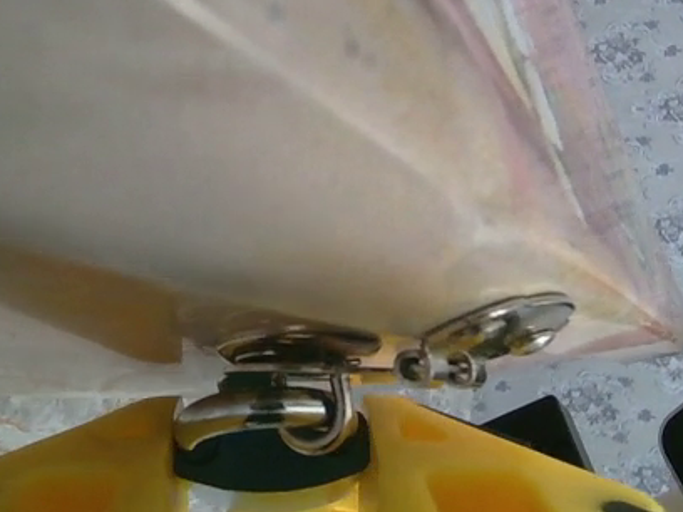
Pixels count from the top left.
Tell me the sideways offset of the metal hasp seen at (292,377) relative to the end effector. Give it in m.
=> Right by 0.002 m
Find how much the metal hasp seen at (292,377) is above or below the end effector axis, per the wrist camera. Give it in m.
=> Up by 0.014 m
